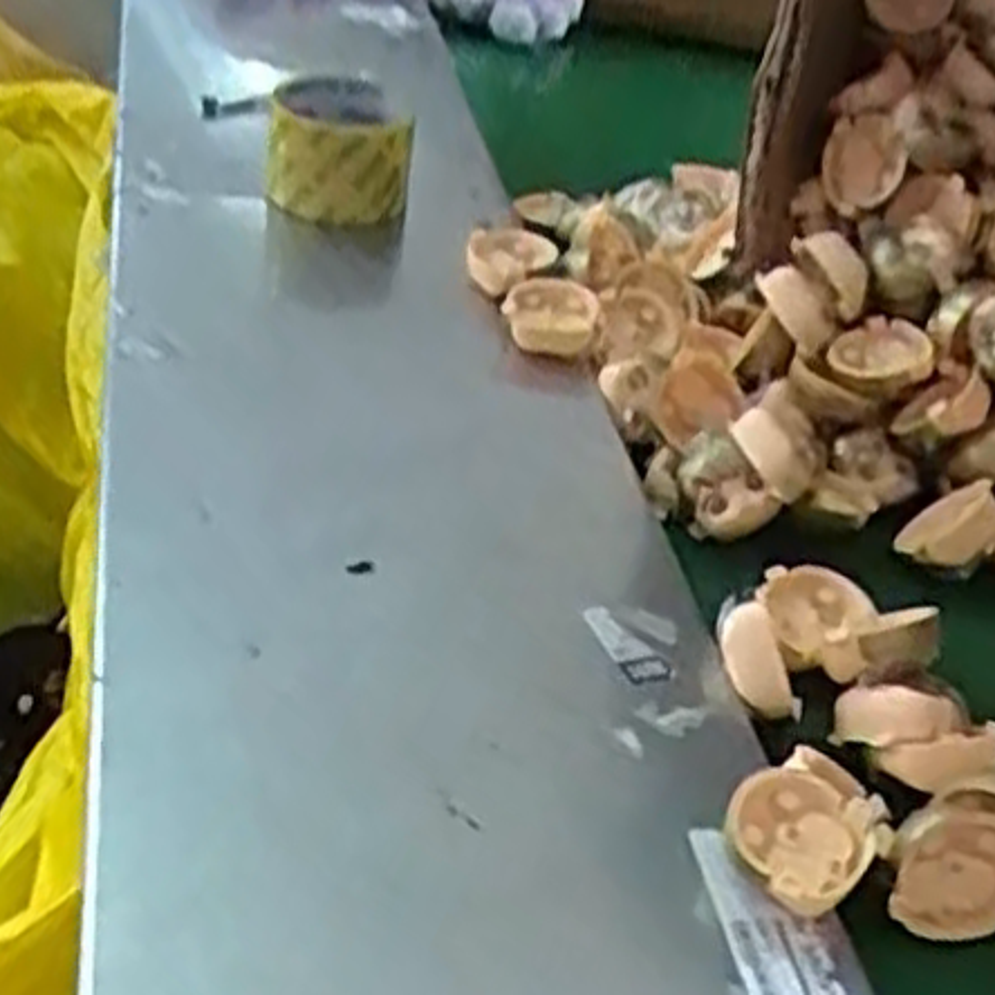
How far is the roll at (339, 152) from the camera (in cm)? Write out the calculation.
Edges: (336, 75), (336, 229)
Actual span ≈ 9.2 cm
Span in the image = 229 − 75 = 154 px
Focal length ≈ 1450 px
Depth = focal length × actual span ÷ span in the image = 1450 × 9.2 ÷ 154 = 86.6 cm
